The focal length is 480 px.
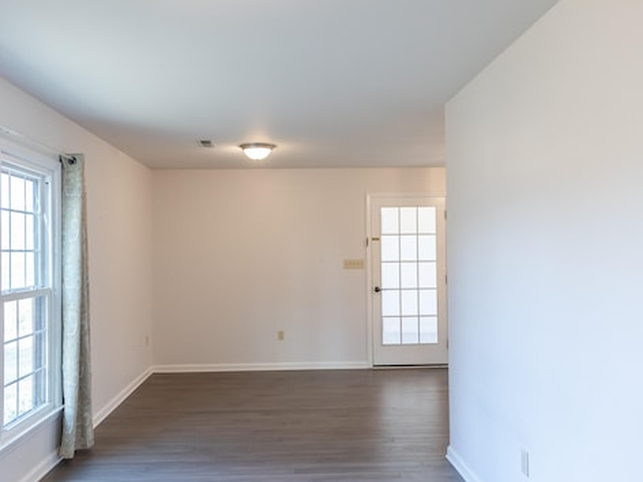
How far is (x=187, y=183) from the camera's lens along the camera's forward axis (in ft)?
18.8

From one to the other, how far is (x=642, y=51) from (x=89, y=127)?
352 centimetres

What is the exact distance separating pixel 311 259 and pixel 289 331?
35.9 inches

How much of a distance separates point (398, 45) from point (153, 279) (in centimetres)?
438

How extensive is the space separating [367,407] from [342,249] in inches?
80.1

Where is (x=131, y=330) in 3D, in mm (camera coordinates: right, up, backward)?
(-1964, -920, -4864)

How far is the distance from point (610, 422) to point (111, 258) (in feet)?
12.8

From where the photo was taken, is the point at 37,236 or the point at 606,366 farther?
the point at 37,236

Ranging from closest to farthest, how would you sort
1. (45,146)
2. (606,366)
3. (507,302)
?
(606,366), (507,302), (45,146)

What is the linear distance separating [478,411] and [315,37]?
87.6 inches

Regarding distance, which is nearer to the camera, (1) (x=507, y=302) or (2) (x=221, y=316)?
(1) (x=507, y=302)

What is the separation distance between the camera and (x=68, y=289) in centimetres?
325

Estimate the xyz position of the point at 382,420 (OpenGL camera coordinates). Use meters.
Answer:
(0.50, -1.51, -4.09)

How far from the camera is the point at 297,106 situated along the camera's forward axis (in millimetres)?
3249

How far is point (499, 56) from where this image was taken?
249cm

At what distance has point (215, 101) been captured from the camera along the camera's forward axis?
3.07 metres

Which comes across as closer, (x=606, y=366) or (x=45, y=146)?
(x=606, y=366)

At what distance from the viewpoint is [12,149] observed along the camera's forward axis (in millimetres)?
2716

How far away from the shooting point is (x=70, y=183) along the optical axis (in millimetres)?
3301

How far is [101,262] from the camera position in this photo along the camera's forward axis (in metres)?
4.05

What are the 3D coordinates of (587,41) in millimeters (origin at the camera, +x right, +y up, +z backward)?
(955, 719, -1794)

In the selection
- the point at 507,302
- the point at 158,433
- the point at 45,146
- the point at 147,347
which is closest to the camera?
the point at 507,302

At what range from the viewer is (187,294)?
5740 mm
